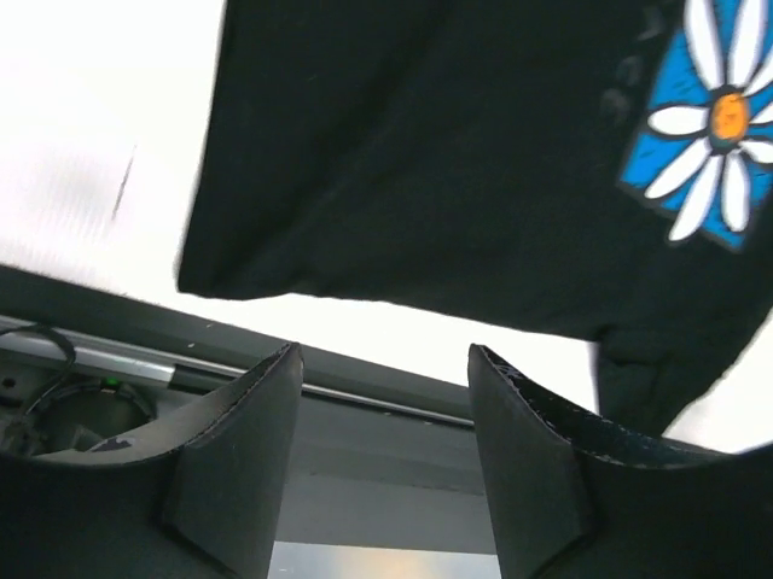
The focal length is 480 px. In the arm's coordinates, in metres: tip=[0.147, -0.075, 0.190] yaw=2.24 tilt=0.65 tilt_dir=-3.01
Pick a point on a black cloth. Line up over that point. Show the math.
Black cloth: at (454, 157)
Spot straight below the gripper: (285, 237)
Gap right in the picture ≈ 0.122 m
Gap up in the picture ≈ 0.048 m
Picture right, in the arm's axes = (cos(yaw), sin(yaw)) = (cos(2.24), sin(2.24)) = (-0.620, 0.784)
Picture up, in the arm's axes = (-sin(yaw), cos(yaw)) = (-0.784, -0.620)
Move = gap right × picture right + gap up × picture up = 0.122 × (-0.620, 0.784) + 0.048 × (-0.784, -0.620) = (-0.113, 0.066) m
New position = tip + move = (0.147, -0.075) + (-0.113, 0.066) = (0.034, -0.009) m
Length of the move = √((-0.113)² + 0.066²) = 0.131 m
Lined up before moving (within 0.02 m)? 0.131 ≥ 0.02, so no
